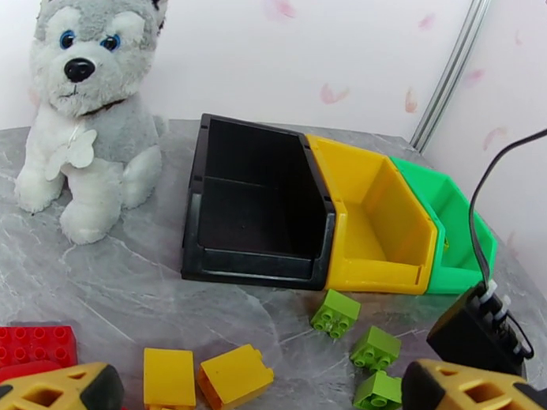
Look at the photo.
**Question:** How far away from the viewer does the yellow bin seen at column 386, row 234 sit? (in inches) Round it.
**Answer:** That's 15in.

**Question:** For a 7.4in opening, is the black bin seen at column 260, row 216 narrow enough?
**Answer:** yes

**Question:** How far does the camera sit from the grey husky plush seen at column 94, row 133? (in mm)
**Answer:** Approximately 220mm.

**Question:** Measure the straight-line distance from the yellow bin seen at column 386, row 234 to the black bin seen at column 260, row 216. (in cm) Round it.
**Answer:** Estimated: 15cm.

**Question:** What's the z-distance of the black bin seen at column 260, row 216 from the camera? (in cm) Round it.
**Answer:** Depth: 37cm.

